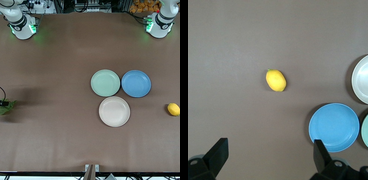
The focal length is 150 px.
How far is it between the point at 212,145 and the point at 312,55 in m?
0.539

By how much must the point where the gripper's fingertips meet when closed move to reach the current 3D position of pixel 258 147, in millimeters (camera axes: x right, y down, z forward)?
(-73, 171, 430)

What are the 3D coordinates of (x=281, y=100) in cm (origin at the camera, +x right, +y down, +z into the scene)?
(1.3, 4.2, 57.1)

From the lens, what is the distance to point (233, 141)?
592mm

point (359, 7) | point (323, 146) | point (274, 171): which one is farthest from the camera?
point (274, 171)

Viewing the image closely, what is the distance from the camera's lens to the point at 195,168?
10.0 centimetres

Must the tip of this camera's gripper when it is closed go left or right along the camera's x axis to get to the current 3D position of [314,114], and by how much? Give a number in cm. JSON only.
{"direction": "right", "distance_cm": 14.8}

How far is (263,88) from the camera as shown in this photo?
0.567m

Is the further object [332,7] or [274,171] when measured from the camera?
[274,171]

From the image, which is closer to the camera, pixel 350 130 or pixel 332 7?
pixel 332 7

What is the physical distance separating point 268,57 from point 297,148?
0.386 meters

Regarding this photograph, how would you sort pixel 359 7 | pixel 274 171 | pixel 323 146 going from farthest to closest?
1. pixel 274 171
2. pixel 359 7
3. pixel 323 146

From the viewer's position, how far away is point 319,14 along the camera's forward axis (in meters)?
0.533

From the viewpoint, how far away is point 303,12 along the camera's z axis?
533 millimetres

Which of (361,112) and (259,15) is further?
(361,112)

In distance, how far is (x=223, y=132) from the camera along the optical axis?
589 millimetres

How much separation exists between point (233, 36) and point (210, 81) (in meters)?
0.195

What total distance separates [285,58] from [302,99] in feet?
0.573

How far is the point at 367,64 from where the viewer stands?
21.21 inches

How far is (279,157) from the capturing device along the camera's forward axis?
597mm

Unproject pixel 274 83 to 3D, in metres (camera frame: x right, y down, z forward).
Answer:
(-0.014, -0.021, 0.508)

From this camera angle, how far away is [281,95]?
56.9cm

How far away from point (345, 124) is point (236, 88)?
45.1 cm

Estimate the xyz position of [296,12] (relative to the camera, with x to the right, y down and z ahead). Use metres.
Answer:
(0.068, -0.285, 0.534)

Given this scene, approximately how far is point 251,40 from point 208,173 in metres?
0.519

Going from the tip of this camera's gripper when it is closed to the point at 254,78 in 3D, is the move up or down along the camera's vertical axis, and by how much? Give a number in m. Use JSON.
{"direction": "up", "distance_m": 0.108}

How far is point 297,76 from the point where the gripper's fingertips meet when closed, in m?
0.421
